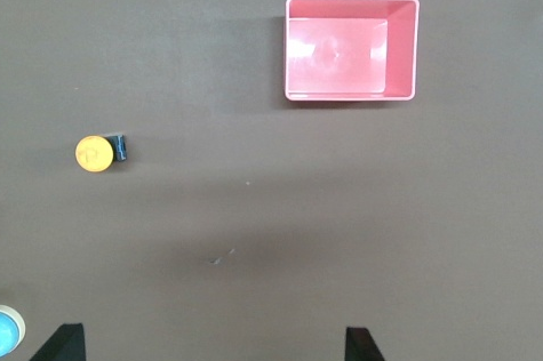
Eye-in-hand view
1. Does the yellow button stretch wider than 0.06 metres? (yes/no)
No
2. distance from camera to the yellow button?
About 0.469 metres
3. Checking: how far is the yellow button at (94, 152) from the pink box at (351, 45)?
About 0.330 metres
